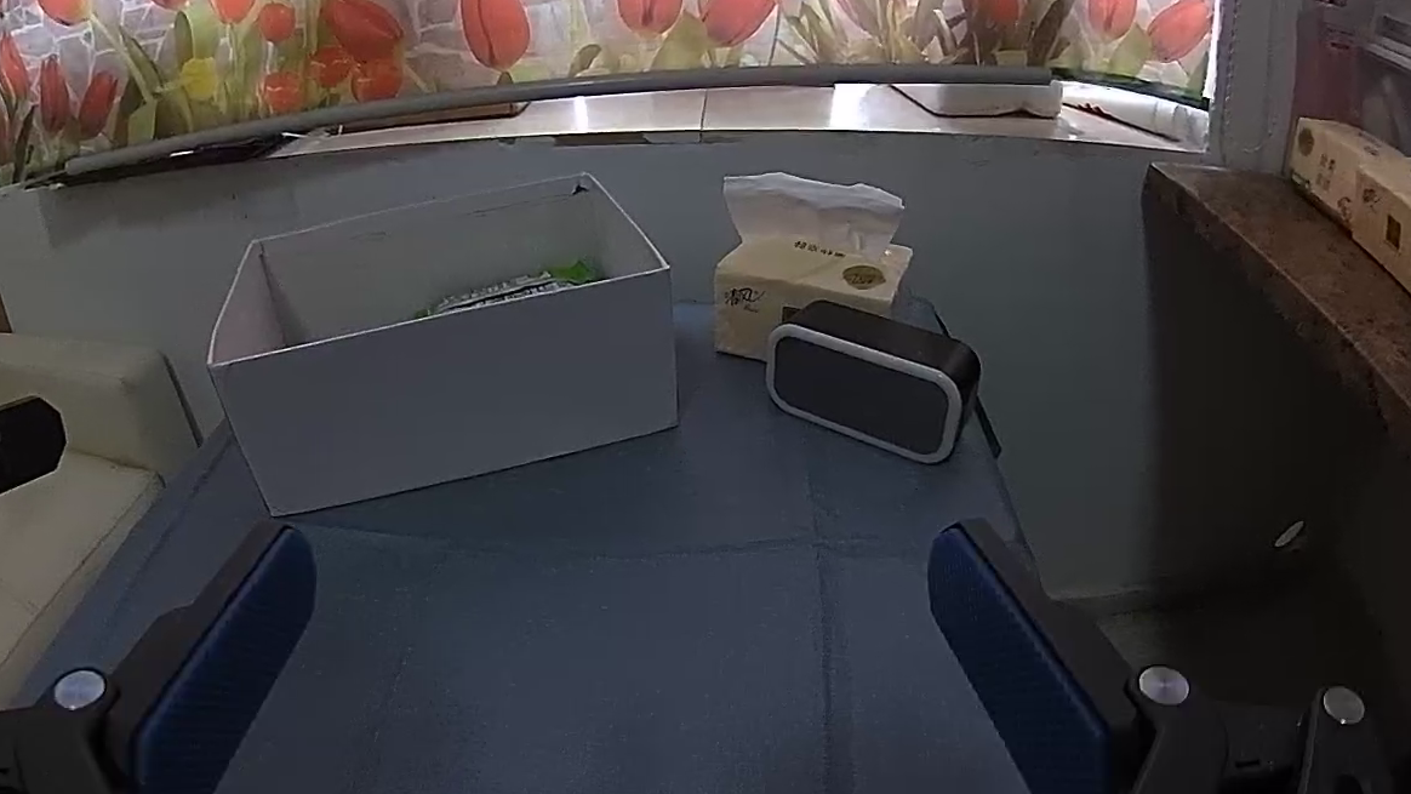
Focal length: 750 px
Query: Need the closer of the tissue pack at pixel (811, 239) and the box at pixel (354, 393) to the camera.
Result: Should be the box.
Query: Let me know the depth of the small dark speaker at pixel (900, 387). Measure in centimeters.
Result: That's 43.2 cm.
Query: Can I get the width of the small dark speaker at pixel (900, 387)? Measure in centimeters.
Result: Something like 7.9 cm.
Query: Between the small dark speaker at pixel (900, 387) and the tissue pack at pixel (811, 239), how far is it? Measure in centimeters.
Result: I get 14.5 cm.
